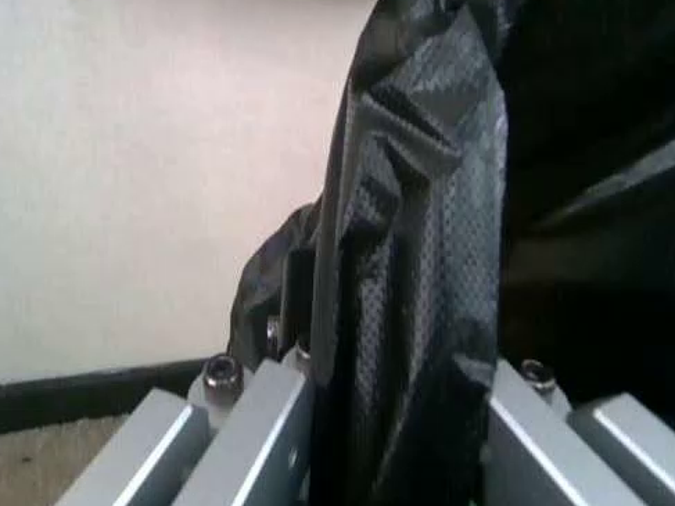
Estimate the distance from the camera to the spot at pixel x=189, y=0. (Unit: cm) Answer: about 35.7 cm
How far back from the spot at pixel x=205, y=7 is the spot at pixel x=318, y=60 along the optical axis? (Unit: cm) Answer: about 5.7 cm
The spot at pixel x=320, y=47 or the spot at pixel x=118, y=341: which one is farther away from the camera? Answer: the spot at pixel x=118, y=341
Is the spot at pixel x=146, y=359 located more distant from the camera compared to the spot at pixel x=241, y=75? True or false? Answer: true
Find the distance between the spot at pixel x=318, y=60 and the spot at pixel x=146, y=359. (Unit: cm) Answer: about 31.6 cm
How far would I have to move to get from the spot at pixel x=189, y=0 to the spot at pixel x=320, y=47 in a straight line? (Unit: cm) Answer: about 12.2 cm
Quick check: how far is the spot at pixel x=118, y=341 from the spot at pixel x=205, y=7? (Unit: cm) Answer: about 28.7 cm
